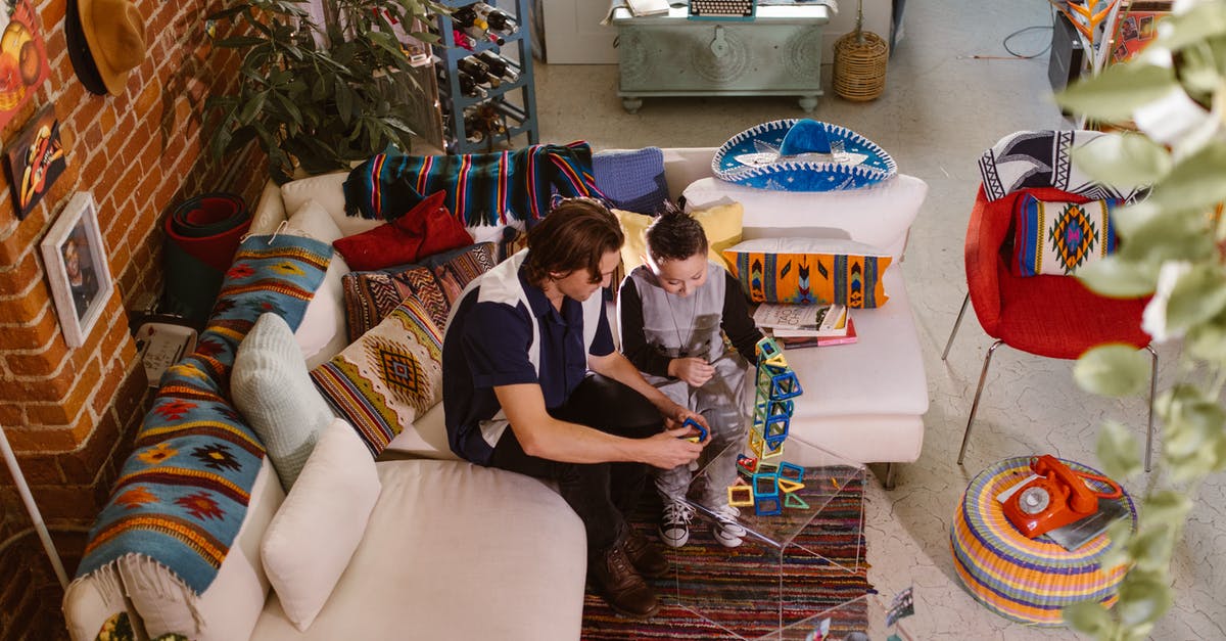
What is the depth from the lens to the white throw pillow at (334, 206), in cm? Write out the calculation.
Opposite edges: (281, 187), (386, 221)
Physical size parallel to the image plane ≈ 36.3 cm
Size in pixels = √((386 − 281)² + (221 − 187)²) = 110 px
Focal length ≈ 1080 px
Distance from the camera = focal length × physical size ÷ size in pixels = 1080 × 36.3 ÷ 110 = 356.4 cm
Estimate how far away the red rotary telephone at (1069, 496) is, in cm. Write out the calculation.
Opposite edges: (1077, 470), (1030, 538)
Physical size parallel to the image plane ≈ 21.5 cm
Size in pixels = √((1077 − 1030)² + (538 − 470)²) = 83 px
Distance from the camera = focal length × physical size ÷ size in pixels = 1080 × 21.5 ÷ 83 = 279.8 cm
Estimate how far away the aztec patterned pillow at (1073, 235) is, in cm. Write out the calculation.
Opposite edges: (1012, 237), (1117, 237)
Physical size parallel to the image plane ≈ 32.7 cm
Size in pixels = 1117 − 1012 = 105 px
Distance from the camera = focal length × physical size ÷ size in pixels = 1080 × 32.7 ÷ 105 = 336.3 cm
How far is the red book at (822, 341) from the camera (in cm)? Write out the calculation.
Opposite edges: (782, 347), (855, 326)
Physical size parallel to the image plane ≈ 22.8 cm
Size in pixels = √((855 − 782)² + (347 − 326)²) = 76 px
Distance from the camera = focal length × physical size ÷ size in pixels = 1080 × 22.8 ÷ 76 = 324.0 cm
